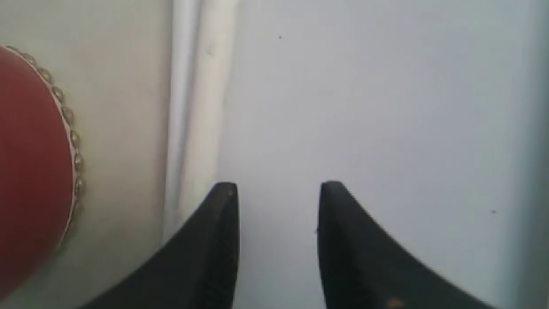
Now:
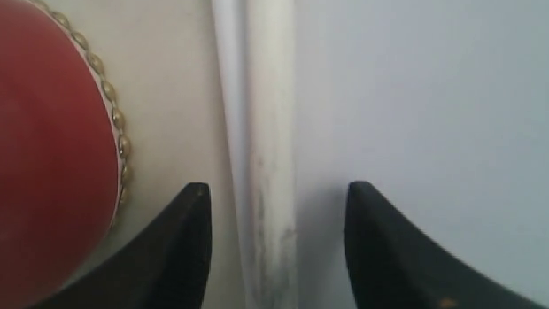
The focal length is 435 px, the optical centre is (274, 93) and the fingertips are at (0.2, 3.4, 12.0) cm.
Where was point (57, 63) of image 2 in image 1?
[39, 114]
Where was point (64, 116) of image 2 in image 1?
[38, 158]
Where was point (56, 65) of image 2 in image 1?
[38, 116]
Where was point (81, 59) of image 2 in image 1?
[57, 111]
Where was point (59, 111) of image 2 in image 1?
[35, 153]
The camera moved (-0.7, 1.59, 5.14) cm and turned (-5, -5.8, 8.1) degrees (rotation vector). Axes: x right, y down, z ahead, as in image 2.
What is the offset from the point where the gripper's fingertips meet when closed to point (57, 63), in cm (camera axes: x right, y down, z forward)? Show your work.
Match in image 1: (39, 114)
Lens distortion: small
Without the rotation = (39, 114) rotated by (5, 5.8, -8.1) degrees = (96, 104)
Disparity in y = 104 − 63 = 41 px
Pixels from centre = 104 − 93 = 11 px
Depth = (focal length × move down − pixels from centre × move ahead) ÷ disparity = (435 × 1.59 − 11 × 5.14) ÷ 41 = (691.65 − 56.54) ÷ 41 = 635.11 ÷ 41 = 15.5 cm
Right of the camera = (x − centre x) × depth ÷ focal length = (57 − 274) × 15.5 ÷ 435 = -7.7 cm
Down from the camera = (y − centre y) × depth ÷ focal length = (63 − 93) × 15.5 ÷ 435 = -1.1 cm
From the fingertips = (right, down, depth) − fingertips = (-7.7, -1.1, 15.5) − (0.2, 3.4, 12.0) = (-7.9, -4.5, 3.5) cm
Between the fingers? no
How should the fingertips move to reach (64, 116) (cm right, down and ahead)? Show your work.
Match in image 1: (38, 158)
Lens distortion: small
Without the rotation = (38, 158) rotated by (5, 5.8, -8.1) degrees = (103, 145)
Disparity in x = 103 − 64 = 39 px
Pixels from centre = 103 − 274 = -171 px
Depth = (focal length × move right − pixels from centre × move ahead) ÷ disparity = (435 × (-0.7) − (-171) × 5.14) ÷ 39 = (-304.5 − (-878.94)) ÷ 39 = 574.44 ÷ 39 = 14.7 cm
Right of the camera = (x − centre x) × depth ÷ focal length = (64 − 274) × 14.7 ÷ 435 = -7.1 cm
Down from the camera = (y − centre y) × depth ÷ focal length = (116 − 93) × 14.7 ÷ 435 = 0.8 cm
From the fingertips = (right, down, depth) − fingertips = (-7.1, 0.8, 14.7) − (0.2, 3.4, 12.0) = (-7.3, -2.6, 2.7) cm
Between the fingers? no
